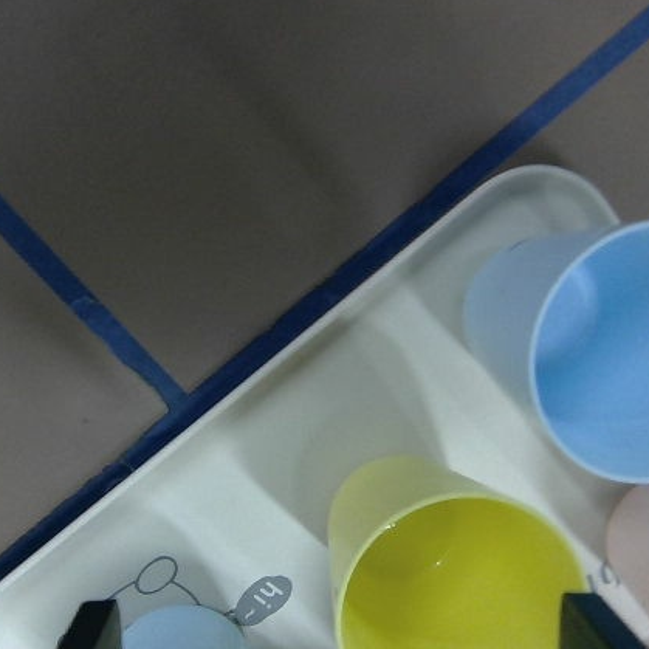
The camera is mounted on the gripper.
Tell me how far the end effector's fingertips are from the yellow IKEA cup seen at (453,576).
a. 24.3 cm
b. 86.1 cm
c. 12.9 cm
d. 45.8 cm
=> c
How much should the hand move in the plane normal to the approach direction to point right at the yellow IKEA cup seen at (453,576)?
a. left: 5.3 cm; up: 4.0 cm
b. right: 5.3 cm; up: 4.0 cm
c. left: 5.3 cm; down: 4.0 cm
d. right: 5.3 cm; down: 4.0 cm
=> d
